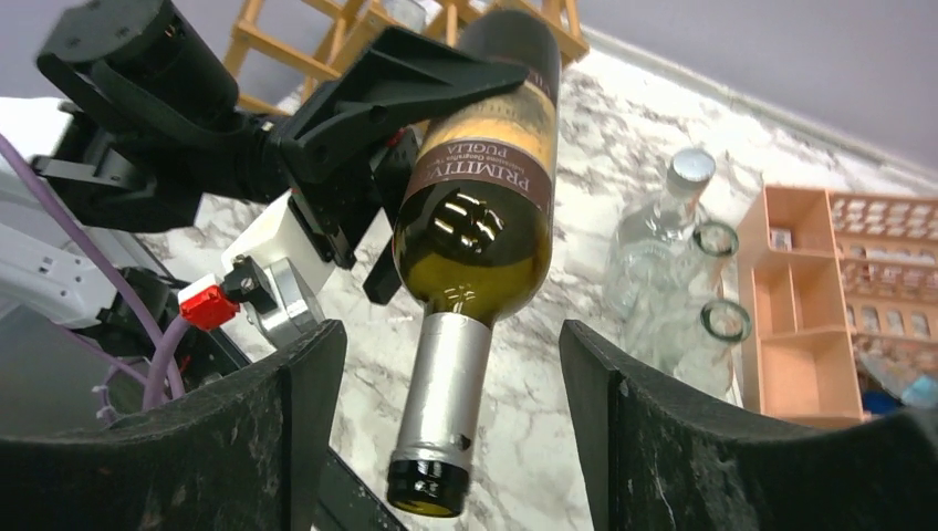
fingertips to the bottle @ 473,227 under 4 centimetres? -> no
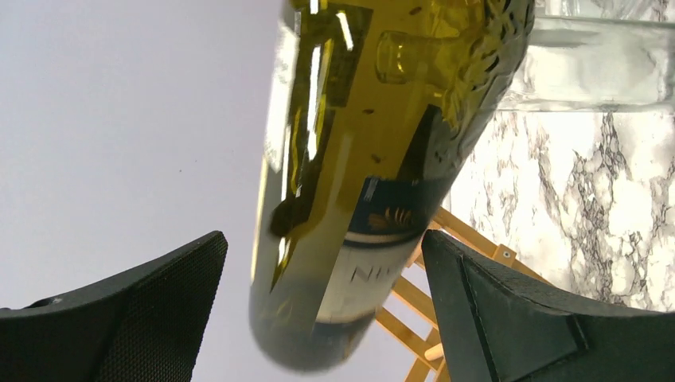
fingertips to the bottle @ 395,69 under 10 centimetres? -> yes
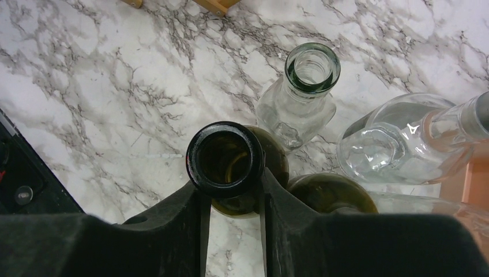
fingertips to the small bottle @ 331,194 under 20 centimetres? -> yes
